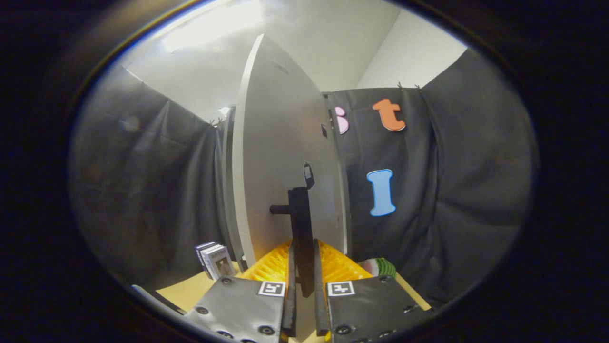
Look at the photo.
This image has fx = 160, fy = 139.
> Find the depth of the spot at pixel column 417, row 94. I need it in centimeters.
73.7
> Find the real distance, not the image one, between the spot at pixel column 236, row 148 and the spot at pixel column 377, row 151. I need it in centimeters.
84.9
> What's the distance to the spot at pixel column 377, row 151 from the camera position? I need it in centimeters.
82.6
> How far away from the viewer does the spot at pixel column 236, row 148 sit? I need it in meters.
0.127
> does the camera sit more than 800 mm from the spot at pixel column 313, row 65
Yes
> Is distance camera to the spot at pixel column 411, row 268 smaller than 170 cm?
Yes
